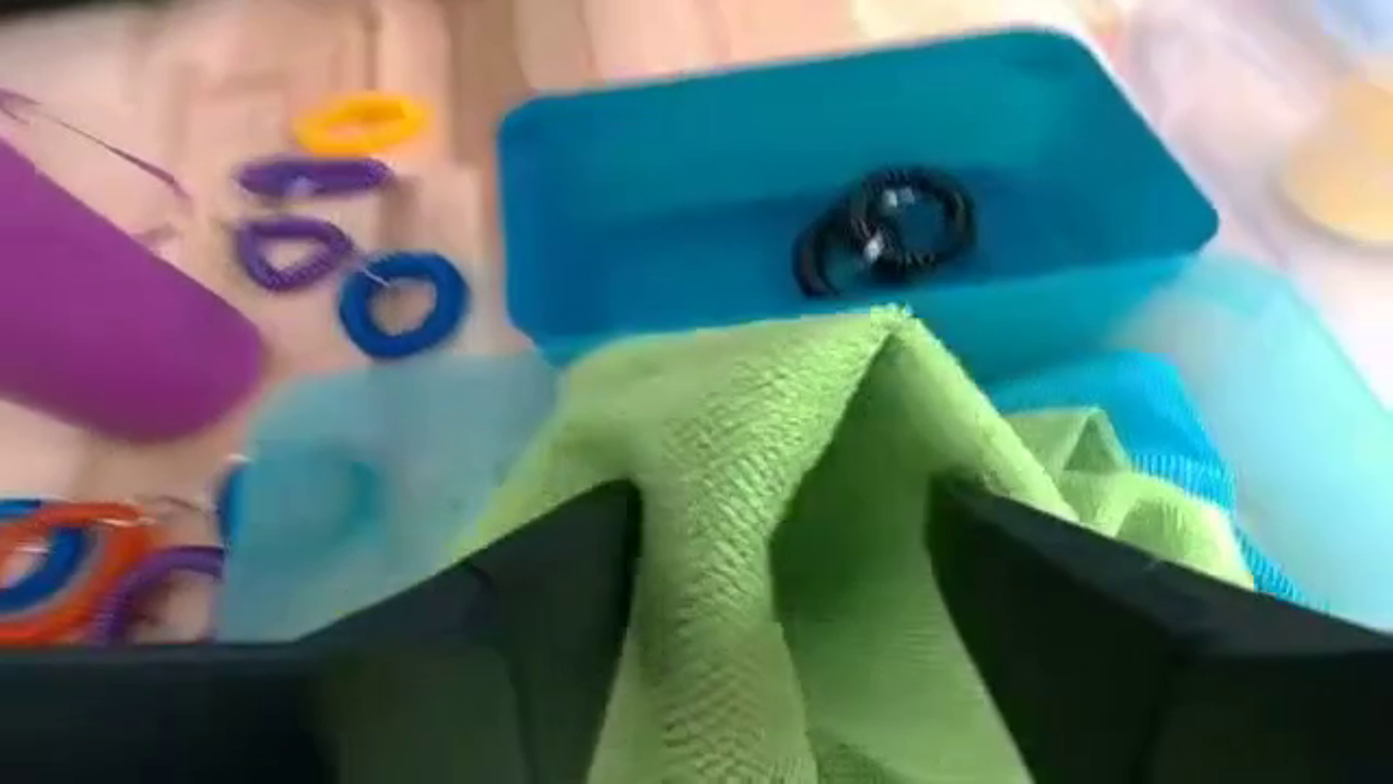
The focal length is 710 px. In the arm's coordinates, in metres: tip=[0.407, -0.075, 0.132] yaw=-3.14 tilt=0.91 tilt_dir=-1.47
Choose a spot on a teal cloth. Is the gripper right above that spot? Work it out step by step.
Teal cloth: at (1132, 425)
Going straight down, the gripper lands at: (772, 514)
Offset right in the image ≈ 0.100 m
Offset up in the image ≈ 0.055 m
Image right, in the arm's axes = (cos(yaw), sin(yaw)) = (cos(-3.14), sin(-3.14)) = (-1.000, -0.002)
Image up, in the arm's axes = (-sin(yaw), cos(yaw)) = (0.002, -1.000)
Move = offset right * image right + offset up * image up = 0.100 * (-1.000, -0.002) + 0.055 * (0.002, -1.000) = (-0.100, -0.055) m
Target = tip + move = (0.407, -0.075) + (-0.100, -0.055) = (0.307, -0.130) m
Length of the move = sqrt((-0.100)^2 + (-0.055)^2) = 0.114 m
Lined up (within 0.02 m)? 0.114 >= 0.02, so no
